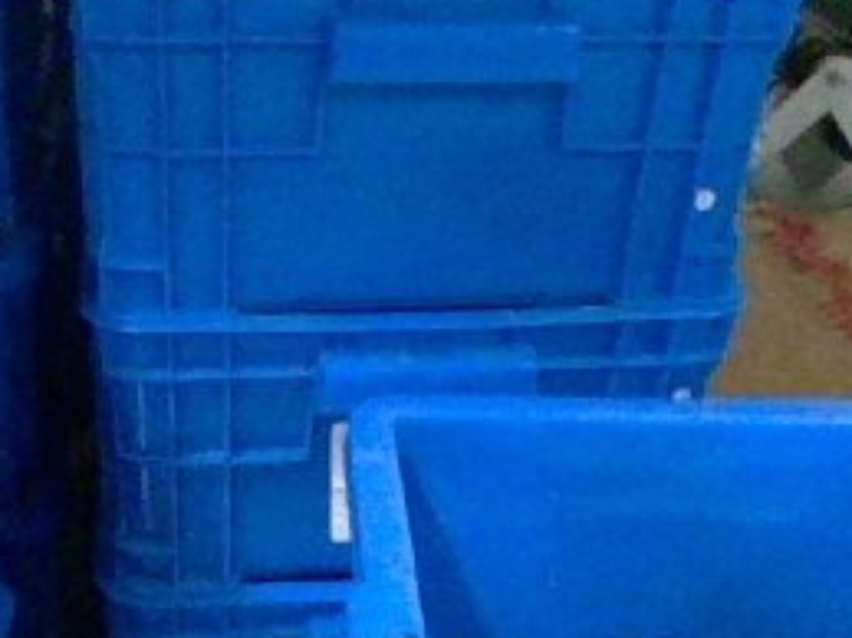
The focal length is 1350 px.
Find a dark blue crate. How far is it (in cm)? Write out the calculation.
Location: (314, 139)
Opposite edges: (81, 69), (761, 100)
Span in pixels = sqrt((761 - 81)^2 + (100 - 69)^2) = 681 px
Physical span: about 29.6 cm
Distance = focal length * physical span / span in pixels = 1350 * 29.6 / 681 = 58.7 cm
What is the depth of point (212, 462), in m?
0.65
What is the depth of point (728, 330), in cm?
64.7
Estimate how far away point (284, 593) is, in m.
0.71
